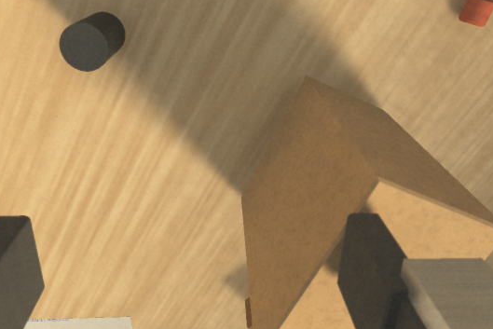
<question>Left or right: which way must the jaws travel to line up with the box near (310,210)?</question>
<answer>Right</answer>
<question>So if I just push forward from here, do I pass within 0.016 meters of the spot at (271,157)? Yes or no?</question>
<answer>No</answer>
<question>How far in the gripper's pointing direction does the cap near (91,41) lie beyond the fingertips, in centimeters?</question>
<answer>6.4 centimeters</answer>
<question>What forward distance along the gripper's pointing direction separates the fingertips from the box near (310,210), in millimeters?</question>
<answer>22 millimeters</answer>
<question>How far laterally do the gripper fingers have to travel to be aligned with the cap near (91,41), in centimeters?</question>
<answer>3.6 centimeters left</answer>
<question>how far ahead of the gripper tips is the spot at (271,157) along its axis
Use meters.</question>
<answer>0.080 meters</answer>
